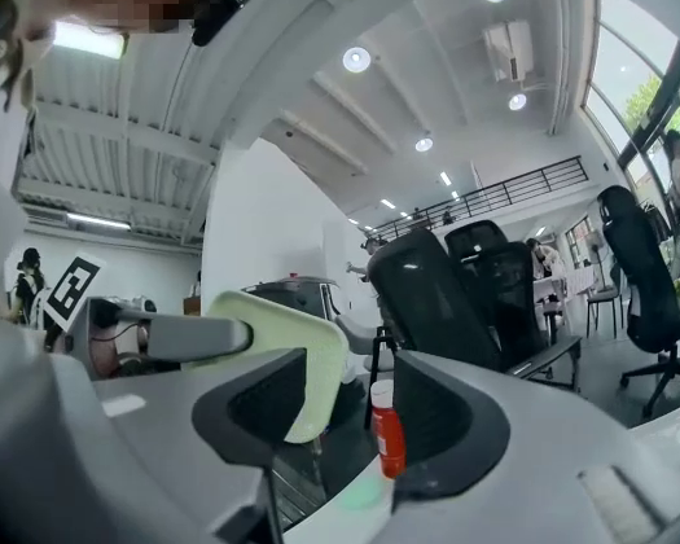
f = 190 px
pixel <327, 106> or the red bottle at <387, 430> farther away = pixel <327, 106>
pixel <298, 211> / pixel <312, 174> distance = 3.80 meters
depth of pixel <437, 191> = 5.04 meters
